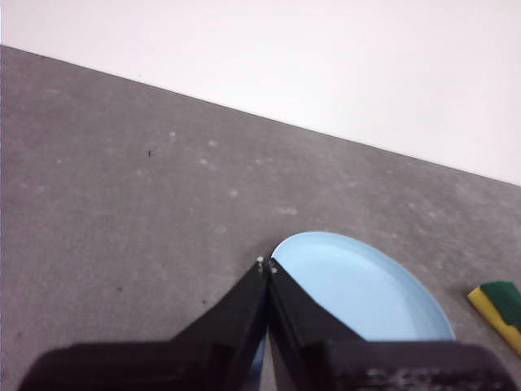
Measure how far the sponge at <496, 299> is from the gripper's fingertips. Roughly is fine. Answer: 439mm
